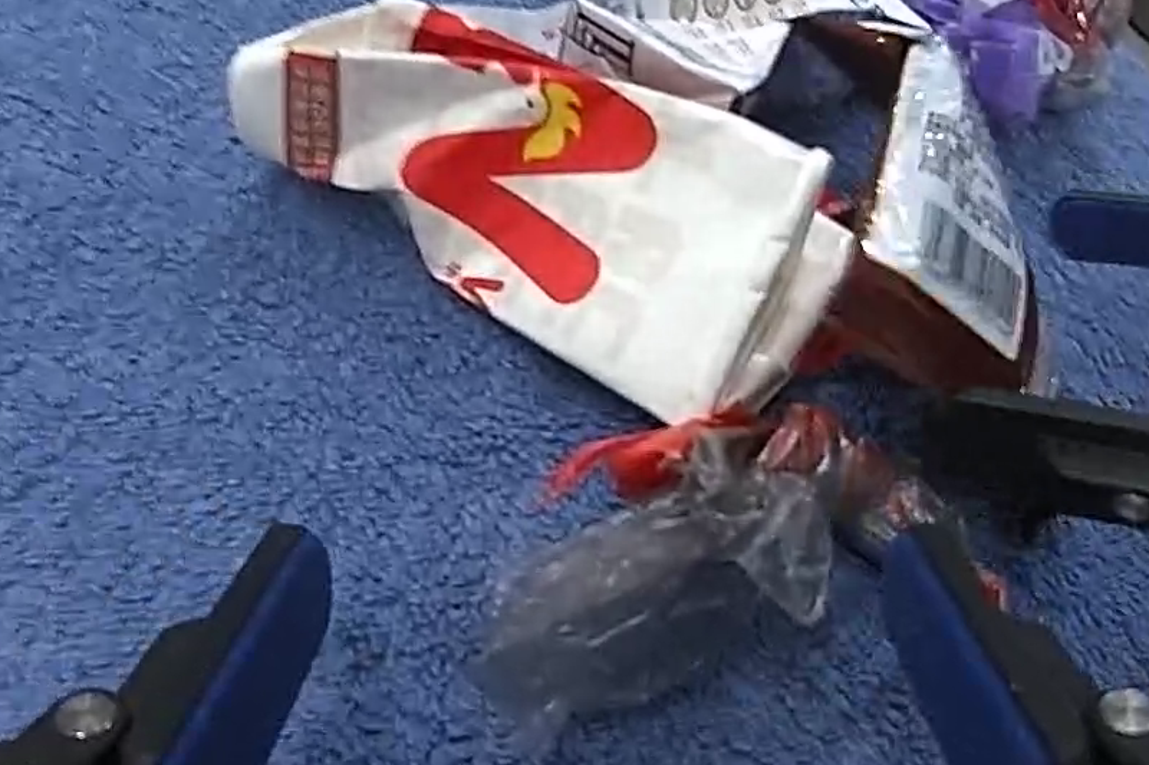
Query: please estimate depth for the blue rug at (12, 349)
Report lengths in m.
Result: approx. 0.151 m
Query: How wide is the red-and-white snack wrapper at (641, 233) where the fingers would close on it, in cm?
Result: approx. 5.3 cm
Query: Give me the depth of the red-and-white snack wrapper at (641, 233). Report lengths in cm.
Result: approx. 17.2 cm
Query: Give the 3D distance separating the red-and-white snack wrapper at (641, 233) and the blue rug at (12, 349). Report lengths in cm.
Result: approx. 13.2 cm
